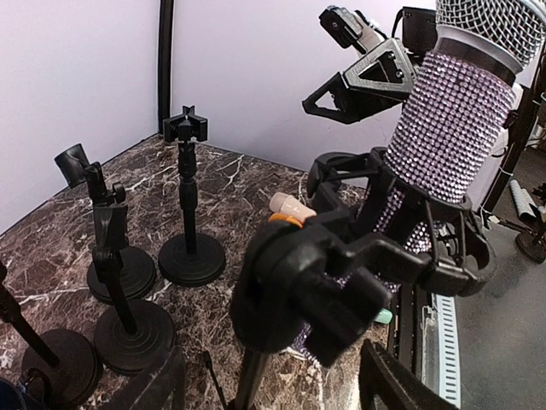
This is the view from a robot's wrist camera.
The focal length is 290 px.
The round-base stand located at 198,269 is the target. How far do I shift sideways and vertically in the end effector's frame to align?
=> Shift 0.104 metres left and 0.169 metres down.
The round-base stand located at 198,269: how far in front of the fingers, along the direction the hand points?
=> Around 0.283 metres to go.
